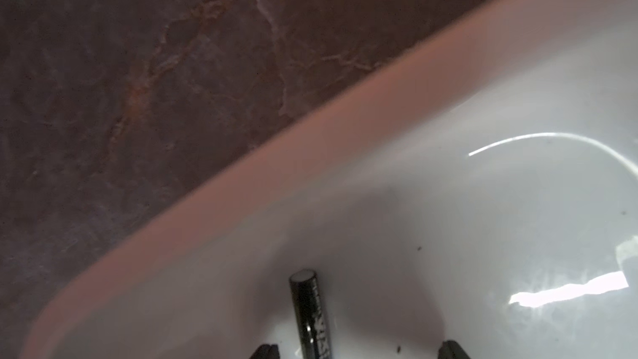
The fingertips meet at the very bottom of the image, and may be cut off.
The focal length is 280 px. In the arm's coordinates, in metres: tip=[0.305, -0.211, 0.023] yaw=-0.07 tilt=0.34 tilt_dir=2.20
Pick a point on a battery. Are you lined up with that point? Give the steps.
Battery: at (314, 337)
Going straight down, the gripper lands at: (364, 336)
Gap right in the picture ≈ -0.016 m
Gap up in the picture ≈ 0.003 m
Picture right, in the arm's axes = (cos(yaw), sin(yaw)) = (cos(-0.07), sin(-0.07)) = (0.998, -0.070)
Picture up, in the arm's axes = (-sin(yaw), cos(yaw)) = (0.070, 0.998)
Move = gap right × picture right + gap up × picture up = -0.016 × (0.998, -0.070) + 0.003 × (0.070, 0.998) = (-0.016, 0.004) m
Goal = tip + move = (0.305, -0.211) + (-0.016, 0.004) = (0.289, -0.207) m
Length of the move = √((-0.016)² + 0.004²) = 0.016 m
Lined up (within 0.02 m)? 0.016 < 0.02, so yes
